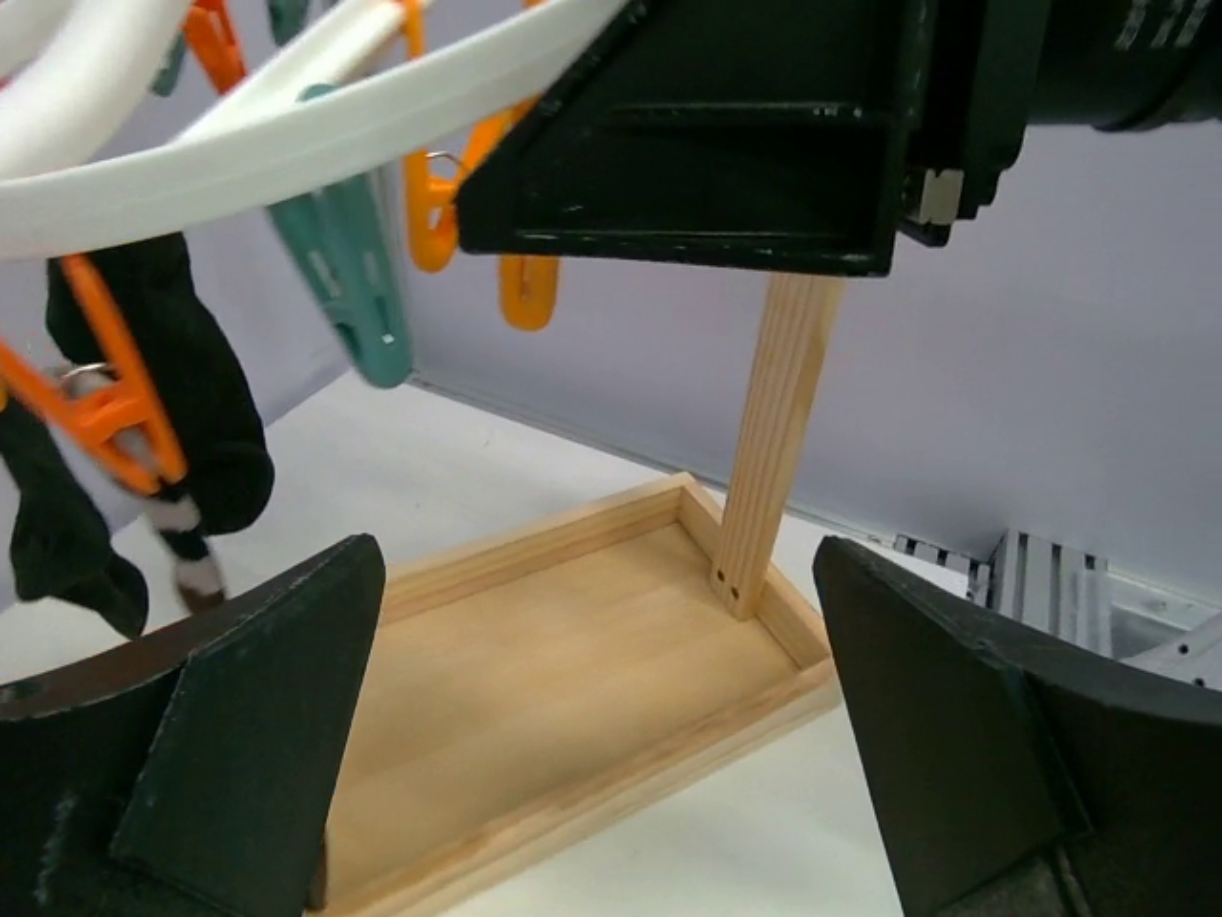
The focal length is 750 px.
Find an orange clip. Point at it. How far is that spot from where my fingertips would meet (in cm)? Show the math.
Where the fingertips would meet: at (604, 562), depth ≈ 14.9 cm
Orange clip: at (210, 33), depth ≈ 32.1 cm
Forward = object depth - fingertip depth = 32.1 - 14.9 = 17.2 cm
Right of the fingertips ≈ -17.4 cm
Down from the fingertips ≈ -20.8 cm
Distance = √(forward² + right² + down²) = √(17.2² + (-17.4)² + (-20.8)²) = 32.1 cm
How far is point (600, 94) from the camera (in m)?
0.13
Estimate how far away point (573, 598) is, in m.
0.62
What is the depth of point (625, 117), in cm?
12.9
